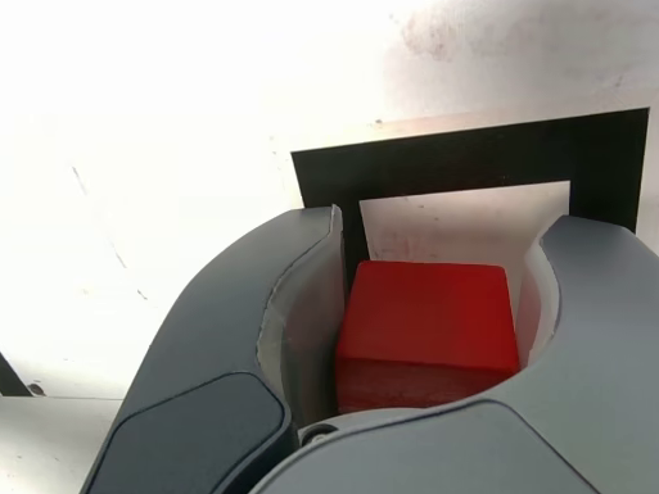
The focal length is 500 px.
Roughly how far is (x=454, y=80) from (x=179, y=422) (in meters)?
0.108

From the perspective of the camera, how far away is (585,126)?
13.1cm

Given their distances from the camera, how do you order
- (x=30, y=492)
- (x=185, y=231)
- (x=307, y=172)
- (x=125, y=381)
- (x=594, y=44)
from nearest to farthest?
(x=594, y=44)
(x=307, y=172)
(x=185, y=231)
(x=125, y=381)
(x=30, y=492)

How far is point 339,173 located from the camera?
0.153 m

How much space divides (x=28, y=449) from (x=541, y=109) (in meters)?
0.313

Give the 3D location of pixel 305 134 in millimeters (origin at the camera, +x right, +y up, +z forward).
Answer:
(-7, 33, 149)

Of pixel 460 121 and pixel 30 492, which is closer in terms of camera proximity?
pixel 460 121

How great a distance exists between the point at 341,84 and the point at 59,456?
265mm

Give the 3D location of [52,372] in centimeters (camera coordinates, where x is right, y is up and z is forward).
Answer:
(-13.3, -6.0, 24.0)

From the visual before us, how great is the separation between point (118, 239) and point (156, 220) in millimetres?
20

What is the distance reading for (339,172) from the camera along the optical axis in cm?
15.3

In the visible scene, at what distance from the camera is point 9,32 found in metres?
0.153

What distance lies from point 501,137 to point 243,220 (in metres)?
0.086

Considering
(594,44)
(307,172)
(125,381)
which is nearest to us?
(594,44)

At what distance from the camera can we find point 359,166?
151mm

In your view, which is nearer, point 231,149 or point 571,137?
point 571,137

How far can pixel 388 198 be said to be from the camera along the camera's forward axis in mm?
154

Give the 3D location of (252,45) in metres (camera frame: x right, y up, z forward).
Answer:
(-0.021, 0.055, 0.139)

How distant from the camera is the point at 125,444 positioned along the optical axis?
0.067m

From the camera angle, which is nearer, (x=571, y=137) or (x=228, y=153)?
(x=571, y=137)

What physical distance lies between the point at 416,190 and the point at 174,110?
7.8cm

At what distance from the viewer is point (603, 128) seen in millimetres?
130

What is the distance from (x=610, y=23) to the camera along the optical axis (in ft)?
0.387
